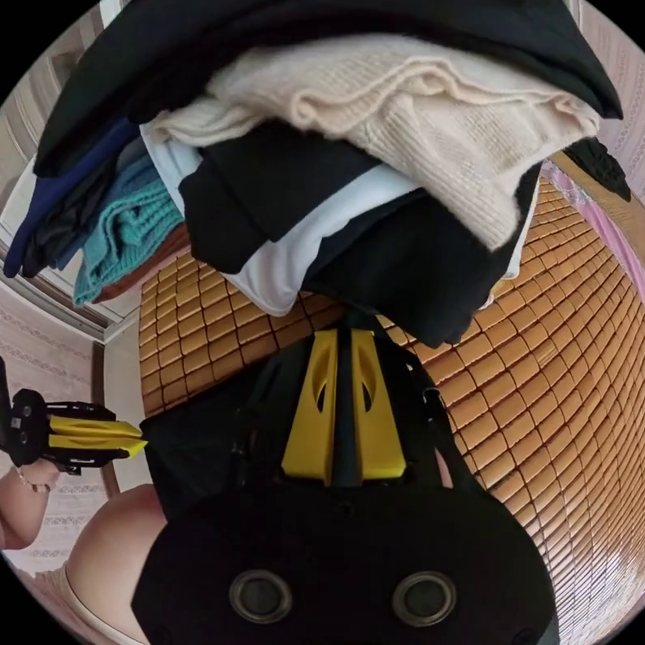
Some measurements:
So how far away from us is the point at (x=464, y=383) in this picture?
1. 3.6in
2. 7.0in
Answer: 2
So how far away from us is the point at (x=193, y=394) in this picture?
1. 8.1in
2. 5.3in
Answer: 1
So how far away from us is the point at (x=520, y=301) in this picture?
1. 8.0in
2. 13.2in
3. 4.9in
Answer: 1
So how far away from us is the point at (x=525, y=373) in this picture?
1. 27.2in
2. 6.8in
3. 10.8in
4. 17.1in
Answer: 2
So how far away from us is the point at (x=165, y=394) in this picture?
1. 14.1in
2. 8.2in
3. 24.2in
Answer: 2
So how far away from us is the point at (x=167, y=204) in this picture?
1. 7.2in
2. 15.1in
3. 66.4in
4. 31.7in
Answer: 1
